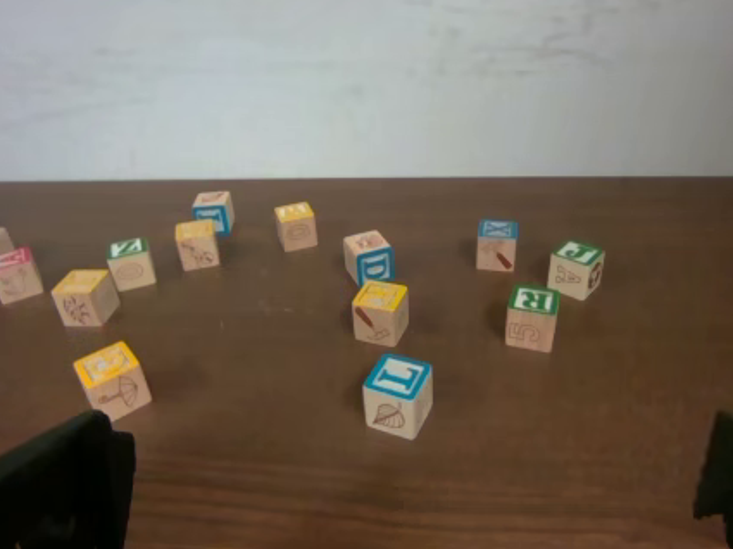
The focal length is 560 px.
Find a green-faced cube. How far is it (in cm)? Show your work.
Position in the image: (576, 263)
Edge pixels: (551, 262), (601, 276)
Size in pixels = sqrt((601 - 551)^2 + (276 - 262)^2) = 52 px
Actual size ≈ 4.0 cm
Distance from the camera = focal length * actual size / size in pixels = 560 * 4.0 / 52 = 43.1 cm
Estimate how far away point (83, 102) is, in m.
0.627
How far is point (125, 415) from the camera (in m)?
0.344
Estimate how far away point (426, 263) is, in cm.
48.7
